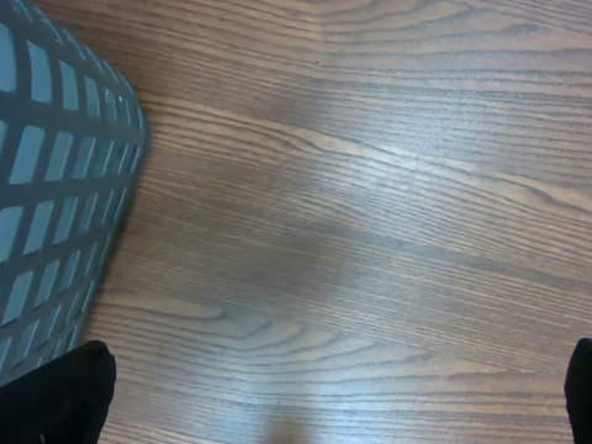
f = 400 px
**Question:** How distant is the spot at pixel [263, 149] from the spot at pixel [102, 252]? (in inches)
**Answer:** Around 5.5 in.

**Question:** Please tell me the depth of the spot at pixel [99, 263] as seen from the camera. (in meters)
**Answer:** Around 0.300 m.

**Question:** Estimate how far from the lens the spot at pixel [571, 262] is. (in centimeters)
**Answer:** Around 32.1 cm.

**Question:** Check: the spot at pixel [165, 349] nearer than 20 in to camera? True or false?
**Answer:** True.

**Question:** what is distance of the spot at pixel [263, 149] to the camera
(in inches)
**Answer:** Around 12.9 in.

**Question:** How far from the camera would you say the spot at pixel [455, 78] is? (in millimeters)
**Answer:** Around 310 mm.

